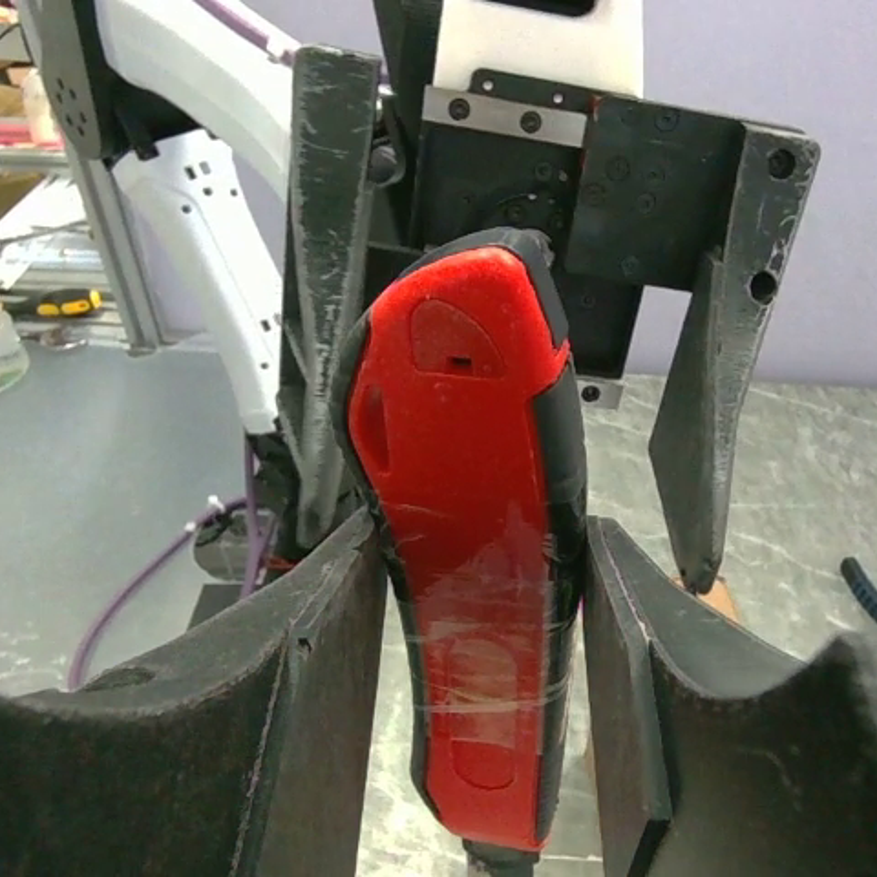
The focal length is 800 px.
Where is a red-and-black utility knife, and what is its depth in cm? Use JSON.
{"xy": [457, 384], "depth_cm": 11.5}
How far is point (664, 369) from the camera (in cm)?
87.4
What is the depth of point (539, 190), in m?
0.233
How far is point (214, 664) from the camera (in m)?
0.079
